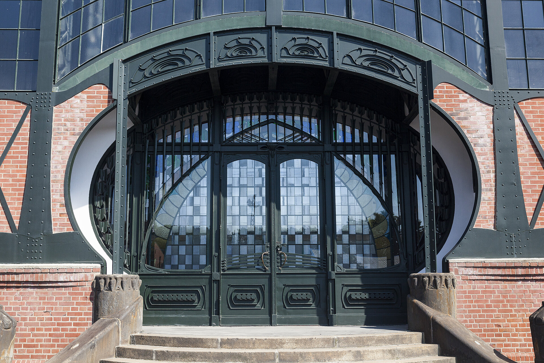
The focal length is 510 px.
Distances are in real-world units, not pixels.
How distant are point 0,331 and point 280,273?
391 cm

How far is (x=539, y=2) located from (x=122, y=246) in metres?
7.21

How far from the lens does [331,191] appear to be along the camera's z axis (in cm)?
815

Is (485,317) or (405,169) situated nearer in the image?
(485,317)

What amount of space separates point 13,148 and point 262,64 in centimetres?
368

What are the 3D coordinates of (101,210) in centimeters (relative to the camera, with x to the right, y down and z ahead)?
(-260, 43, 778)

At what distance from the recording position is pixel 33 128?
7.18 meters

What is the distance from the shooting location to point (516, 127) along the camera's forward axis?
730 cm

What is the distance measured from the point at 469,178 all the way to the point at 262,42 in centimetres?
363

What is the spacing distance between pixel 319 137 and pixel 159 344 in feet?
13.5

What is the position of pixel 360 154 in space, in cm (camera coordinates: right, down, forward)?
(145, -43, 831)

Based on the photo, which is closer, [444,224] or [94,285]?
[94,285]

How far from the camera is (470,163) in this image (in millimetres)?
7570

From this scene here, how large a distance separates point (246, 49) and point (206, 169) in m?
2.10

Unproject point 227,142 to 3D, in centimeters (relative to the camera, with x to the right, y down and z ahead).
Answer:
(-72, -63, 829)

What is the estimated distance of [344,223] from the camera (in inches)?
319

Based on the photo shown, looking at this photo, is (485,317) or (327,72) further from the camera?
(327,72)

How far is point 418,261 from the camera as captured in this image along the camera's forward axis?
26.0ft

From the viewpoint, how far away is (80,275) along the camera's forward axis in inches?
261

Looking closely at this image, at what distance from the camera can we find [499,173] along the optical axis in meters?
7.14

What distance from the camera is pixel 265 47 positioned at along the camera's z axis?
7.18 metres
